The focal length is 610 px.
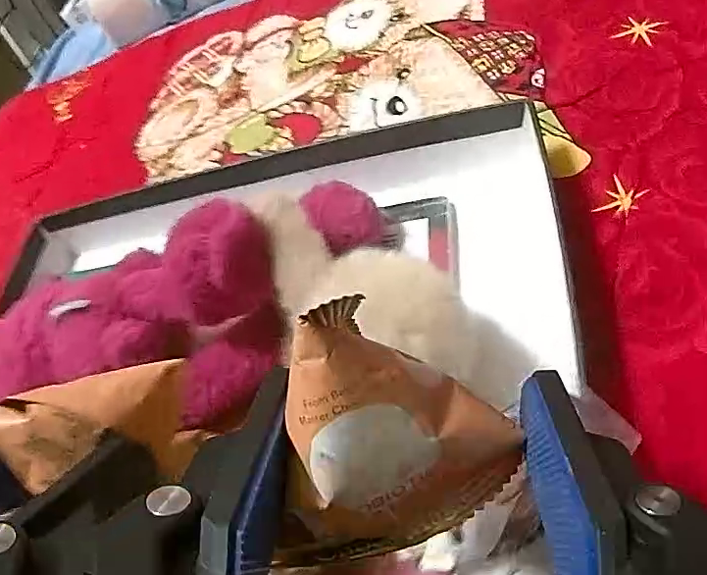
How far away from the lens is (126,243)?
34.7cm

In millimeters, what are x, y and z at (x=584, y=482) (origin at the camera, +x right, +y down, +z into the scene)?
(34, 30, 84)

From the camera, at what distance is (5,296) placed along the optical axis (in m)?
0.322

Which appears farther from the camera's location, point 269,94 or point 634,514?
point 269,94

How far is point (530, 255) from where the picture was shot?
23.9 cm

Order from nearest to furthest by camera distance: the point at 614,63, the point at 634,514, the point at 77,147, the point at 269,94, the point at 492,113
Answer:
1. the point at 634,514
2. the point at 492,113
3. the point at 614,63
4. the point at 269,94
5. the point at 77,147

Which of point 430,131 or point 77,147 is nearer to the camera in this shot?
point 430,131

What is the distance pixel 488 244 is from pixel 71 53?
0.661 meters

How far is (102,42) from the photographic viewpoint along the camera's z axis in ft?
2.106

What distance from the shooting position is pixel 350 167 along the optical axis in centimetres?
29.1

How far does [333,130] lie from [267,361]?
0.167 metres

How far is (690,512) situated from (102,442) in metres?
0.118

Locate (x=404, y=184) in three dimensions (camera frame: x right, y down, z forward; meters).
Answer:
(0.024, -0.049, 0.286)

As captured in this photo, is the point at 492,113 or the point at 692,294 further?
the point at 492,113

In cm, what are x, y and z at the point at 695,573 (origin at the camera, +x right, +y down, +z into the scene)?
(4.2, 3.7, 6.1)

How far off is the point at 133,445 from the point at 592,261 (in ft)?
0.608

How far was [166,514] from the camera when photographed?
81 mm

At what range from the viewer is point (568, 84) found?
29.3 centimetres

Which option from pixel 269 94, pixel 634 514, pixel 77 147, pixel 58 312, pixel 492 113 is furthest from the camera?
pixel 77 147

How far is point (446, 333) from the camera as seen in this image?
0.174m

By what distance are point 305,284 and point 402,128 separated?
112 mm

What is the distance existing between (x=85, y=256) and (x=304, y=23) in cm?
25.2

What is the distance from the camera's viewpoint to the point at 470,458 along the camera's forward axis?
0.107 m
